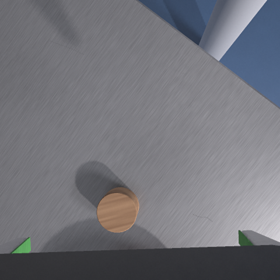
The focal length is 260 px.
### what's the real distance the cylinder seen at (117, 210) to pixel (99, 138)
6.5 cm

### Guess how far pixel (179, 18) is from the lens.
98.7 cm

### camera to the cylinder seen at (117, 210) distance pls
21.7 cm

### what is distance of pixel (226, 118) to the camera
22.6 cm

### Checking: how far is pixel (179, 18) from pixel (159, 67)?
86.5 cm

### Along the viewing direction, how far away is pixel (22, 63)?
24.1 cm

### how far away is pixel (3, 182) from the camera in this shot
24.7 cm

